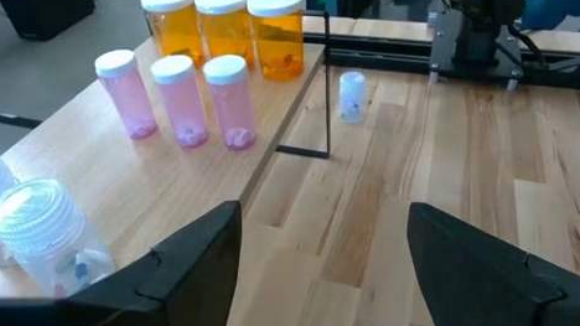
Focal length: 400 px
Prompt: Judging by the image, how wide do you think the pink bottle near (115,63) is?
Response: approximately 2 cm

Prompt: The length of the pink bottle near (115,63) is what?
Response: approximately 6 cm

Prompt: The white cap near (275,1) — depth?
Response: approximately 32 cm

